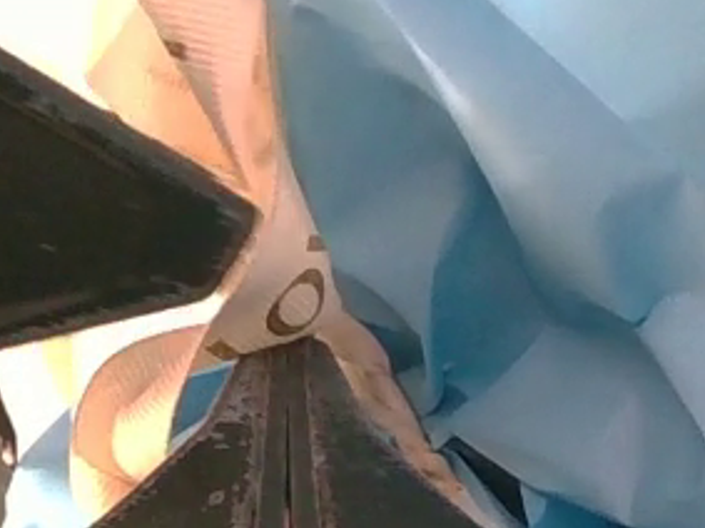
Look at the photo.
Quick check: how far is the surface at (564, 402) from the surface at (686, 277)? Measure in centimeters.
Answer:
The surface at (686, 277) lies at a distance from the surface at (564, 402) of about 2.7 centimeters.
Say which is nearer to the lens: the surface at (444, 332) or the surface at (75, 63).
Answer:
Of the surface at (444, 332) and the surface at (75, 63), the lower depth value goes to the surface at (444, 332).
depth from camera for the surface at (559, 454)
Measure in centimeters.
Answer:
From the look of it, the surface at (559, 454) is 15.6 centimeters from the camera.
i need the depth for the surface at (193, 41)
Measure in centimeters.
Answer:
The camera depth at the surface at (193, 41) is 15.0 centimeters.
What is the distance between the camera and the surface at (686, 277)? Measure in centimeters.
Answer:
The camera depth at the surface at (686, 277) is 16.4 centimeters.
What's the distance from my viewpoint to the surface at (564, 402)? Measure in centimeters.
Answer:
The z-distance from the camera to the surface at (564, 402) is 16.1 centimeters.
the depth at the surface at (599, 255)? Measure in centimeters.
Answer:
The surface at (599, 255) lies at roughly 15.9 centimeters from the camera.
